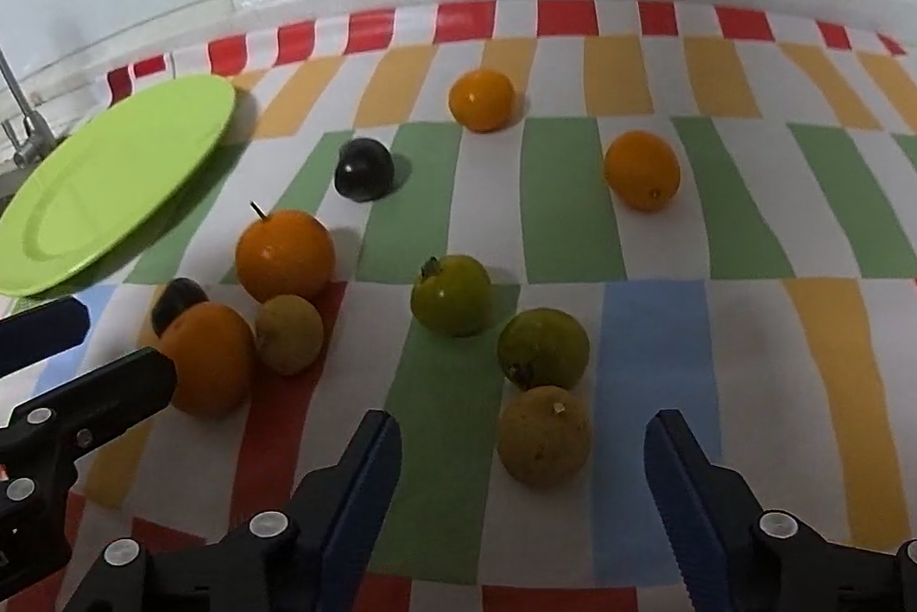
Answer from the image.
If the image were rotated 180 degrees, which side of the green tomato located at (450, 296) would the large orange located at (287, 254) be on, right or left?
right

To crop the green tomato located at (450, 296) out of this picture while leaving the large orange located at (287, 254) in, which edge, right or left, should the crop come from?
right

